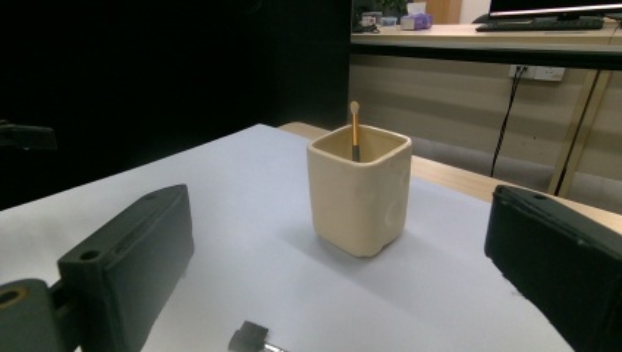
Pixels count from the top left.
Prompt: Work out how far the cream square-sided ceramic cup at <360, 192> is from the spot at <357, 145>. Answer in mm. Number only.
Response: 76

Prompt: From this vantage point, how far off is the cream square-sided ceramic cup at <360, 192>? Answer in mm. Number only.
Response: 280

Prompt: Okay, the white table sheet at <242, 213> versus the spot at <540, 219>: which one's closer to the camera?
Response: spot at <540, 219>

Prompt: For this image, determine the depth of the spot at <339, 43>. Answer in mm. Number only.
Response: 1374

